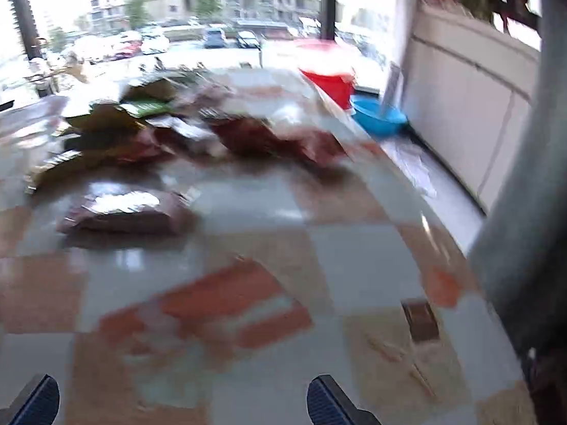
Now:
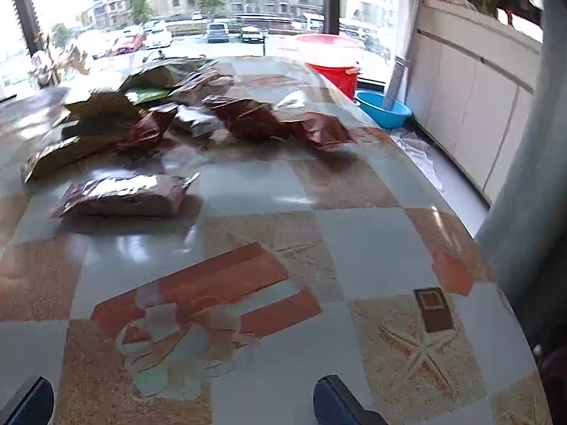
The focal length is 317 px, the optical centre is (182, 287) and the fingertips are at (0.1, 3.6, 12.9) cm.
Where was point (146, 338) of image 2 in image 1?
[148, 350]
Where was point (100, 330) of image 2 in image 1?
[104, 342]
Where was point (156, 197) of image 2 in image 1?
[159, 215]
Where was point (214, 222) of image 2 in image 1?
[212, 238]
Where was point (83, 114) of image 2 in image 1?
[83, 128]
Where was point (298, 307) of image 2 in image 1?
[291, 320]
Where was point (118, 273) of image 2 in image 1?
[120, 287]
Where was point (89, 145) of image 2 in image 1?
[89, 158]
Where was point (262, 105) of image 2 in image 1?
[259, 122]
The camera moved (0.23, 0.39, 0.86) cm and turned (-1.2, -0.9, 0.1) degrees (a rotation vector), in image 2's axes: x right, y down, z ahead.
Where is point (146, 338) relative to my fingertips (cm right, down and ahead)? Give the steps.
In image 1: (148, 350)
Lens distortion: small
Corrected for the turn = (148, 350) rotated by (1.2, 0.9, -0.1) degrees = (153, 343)
Disparity in x = 153 − 146 = 7 px, too small to triangulate
Depth ≈ 13.5 cm
Right of the camera = (x − centre x) × depth ÷ focal length = (146 − 182) × 13.5 ÷ 317 = -1.5 cm
Down from the camera = (y − centre y) × depth ÷ focal length = (338 − 287) × 13.5 ÷ 317 = 2.2 cm
Offset = (right, down, depth) − fingertips = (-1.5, 2.2, 13.5) − (0.1, 3.6, 12.9) = (-1.6, -1.4, 0.6) cm
Is that point where the fingertips would close? maybe
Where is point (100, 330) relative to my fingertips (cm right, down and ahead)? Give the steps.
In image 1: (104, 342)
Lens distortion: too large to triangulate
Depth ≈ 14.0 cm
Right of the camera = (x − centre x) × depth ÷ focal length = (100 − 182) × 14.0 ÷ 317 = -3.6 cm
Down from the camera = (y − centre y) × depth ÷ focal length = (330 − 287) × 14.0 ÷ 317 = 1.9 cm
Offset = (right, down, depth) − fingertips = (-3.6, 1.9, 14.0) − (0.1, 3.6, 12.9) = (-3.7, -1.7, 1.1) cm
Is that point where the fingertips would close? maybe
